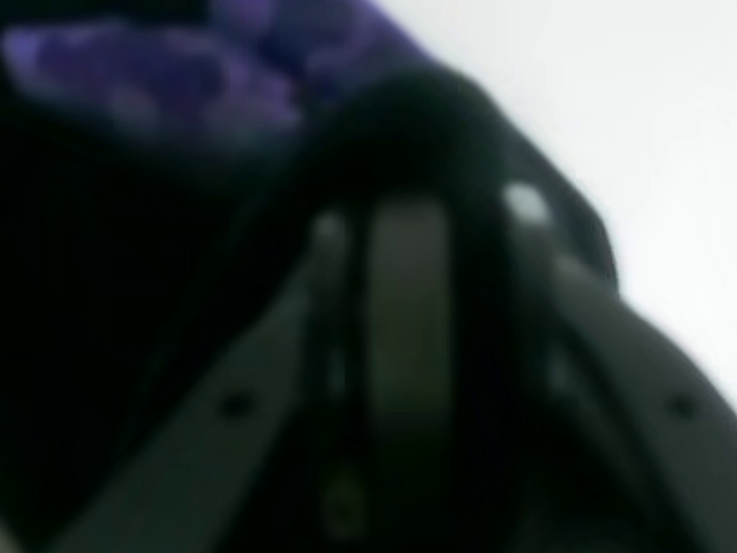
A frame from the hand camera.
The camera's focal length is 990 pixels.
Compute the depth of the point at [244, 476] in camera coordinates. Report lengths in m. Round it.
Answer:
approximately 0.08 m
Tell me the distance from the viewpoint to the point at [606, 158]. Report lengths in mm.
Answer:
approximately 377 mm
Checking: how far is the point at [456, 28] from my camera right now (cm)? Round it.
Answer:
approximately 37 cm
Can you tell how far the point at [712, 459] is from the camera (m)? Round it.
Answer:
approximately 0.07 m
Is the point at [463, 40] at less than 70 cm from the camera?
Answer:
yes
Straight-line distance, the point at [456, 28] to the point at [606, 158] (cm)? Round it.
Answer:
approximately 8 cm
